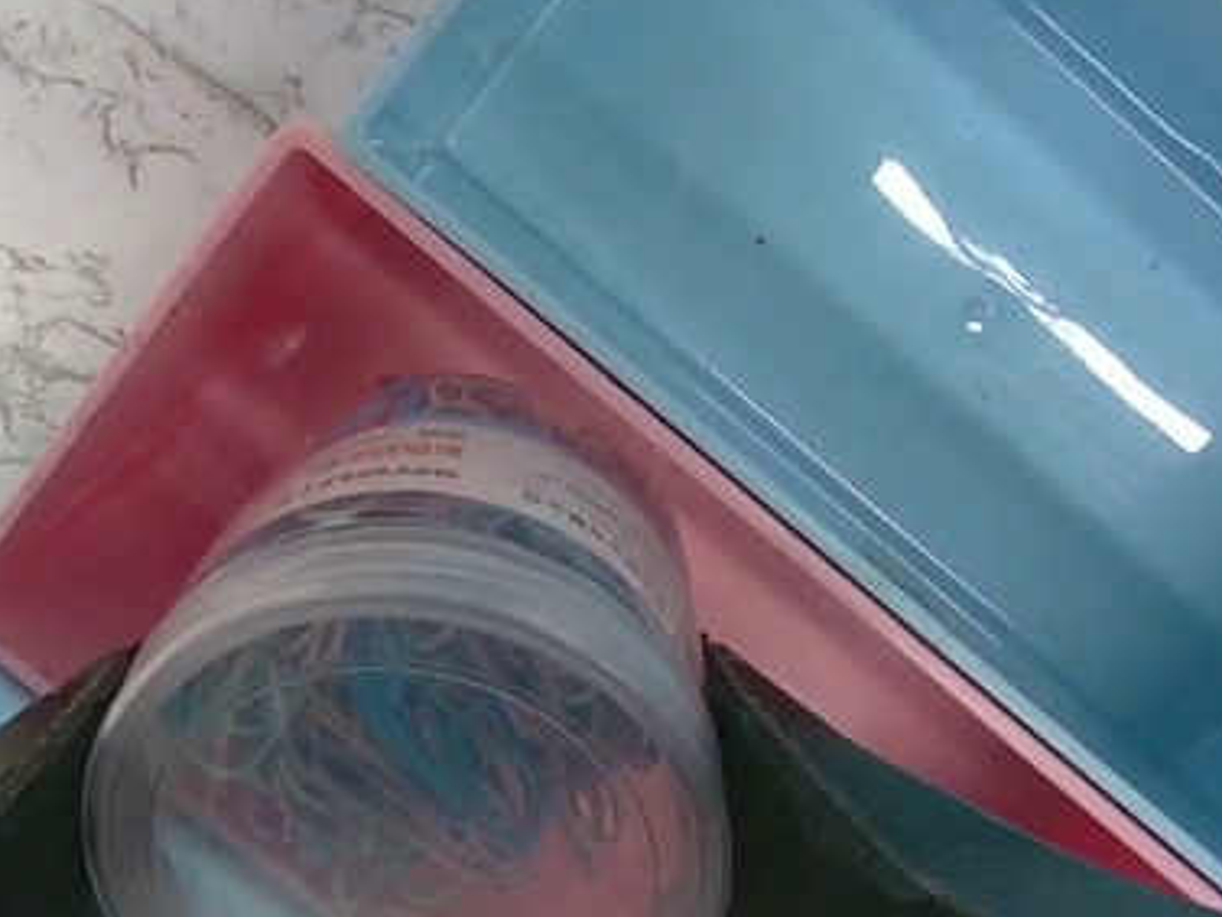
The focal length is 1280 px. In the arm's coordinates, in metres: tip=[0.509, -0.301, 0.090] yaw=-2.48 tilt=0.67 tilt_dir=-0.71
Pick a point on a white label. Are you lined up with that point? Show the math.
White label: at (479, 463)
Going straight down, the gripper lands at: (413, 667)
Error right in the image ≈ 0.009 m
Error up in the image ≈ 0.027 m
Image right, in the arm's axes = (cos(yaw), sin(yaw)) = (cos(-2.48), sin(-2.48)) = (-0.789, -0.614)
Image up, in the arm's axes = (-sin(yaw), cos(yaw)) = (0.614, -0.789)
Move = error right × image right + error up × image up = 0.009 × (-0.789, -0.614) + 0.027 × (0.614, -0.789) = (0.009, -0.027) m
Target = tip + move = (0.509, -0.301) + (0.009, -0.027) = (0.518, -0.328) m
Distance to move = √(0.009² + (-0.027)²) = 0.028 m
Lined up (within 0.02 m)? 0.028 ≥ 0.02, so no
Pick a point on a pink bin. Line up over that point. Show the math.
Pink bin: at (320, 291)
Going straight down, the gripper lands at: (413, 667)
Error right in the image ≈ -0.026 m
Error up in the image ≈ 0.039 m
Image right, in the arm's axes = (cos(yaw), sin(yaw)) = (cos(-2.48), sin(-2.48)) = (-0.789, -0.614)
Image up, in the arm's axes = (-sin(yaw), cos(yaw)) = (0.614, -0.789)
Move = error right × image right + error up × image up = -0.026 × (-0.789, -0.614) + 0.039 × (0.614, -0.789) = (0.044, -0.015) m
Target = tip + move = (0.509, -0.301) + (0.044, -0.015) = (0.553, -0.316) m
Distance to move = √(0.044² + (-0.015)²) = 0.046 m
Lined up to begin with (within 0.02 m)? 0.046 ≥ 0.02, so no
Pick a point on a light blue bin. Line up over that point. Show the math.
Light blue bin: at (898, 89)
Going straight down, the gripper lands at: (413, 667)
Error right in the image ≈ 0.062 m
Error up in the image ≈ 0.070 m
Image right, in the arm's axes = (cos(yaw), sin(yaw)) = (cos(-2.48), sin(-2.48)) = (-0.789, -0.614)
Image up, in the arm's axes = (-sin(yaw), cos(yaw)) = (0.614, -0.789)
Move = error right × image right + error up × image up = 0.062 × (-0.789, -0.614) + 0.070 × (0.614, -0.789) = (-0.006, -0.093) m
Target = tip + move = (0.509, -0.301) + (-0.006, -0.093) = (0.503, -0.394) m
Distance to move = √((-0.006)² + (-0.093)²) = 0.093 m
Lined up to begin with (within 0.02 m)? 0.093 ≥ 0.02, so no
